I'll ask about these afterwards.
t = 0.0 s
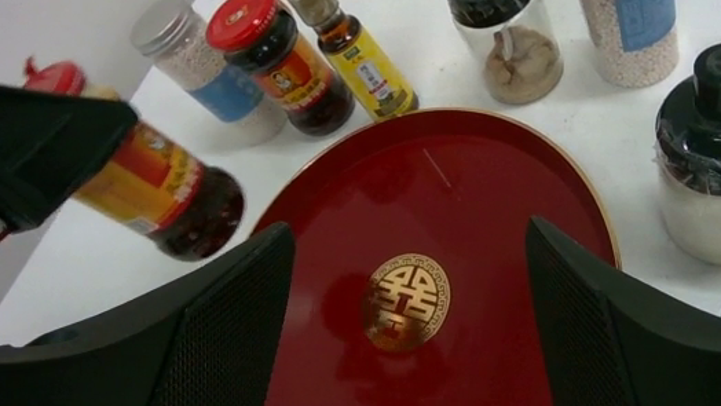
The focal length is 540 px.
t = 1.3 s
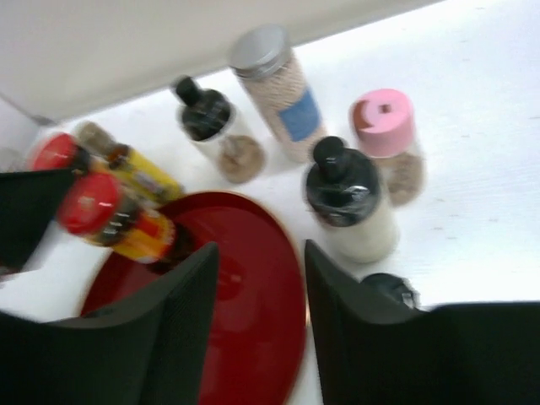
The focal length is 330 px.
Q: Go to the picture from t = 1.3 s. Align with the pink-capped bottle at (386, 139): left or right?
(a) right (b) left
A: a
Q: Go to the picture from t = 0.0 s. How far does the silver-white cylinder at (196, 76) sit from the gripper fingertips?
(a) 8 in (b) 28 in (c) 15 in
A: c
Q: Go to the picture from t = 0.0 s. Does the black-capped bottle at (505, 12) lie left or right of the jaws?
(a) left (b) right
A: b
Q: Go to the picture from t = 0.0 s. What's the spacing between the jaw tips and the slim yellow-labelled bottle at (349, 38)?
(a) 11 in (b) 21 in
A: a
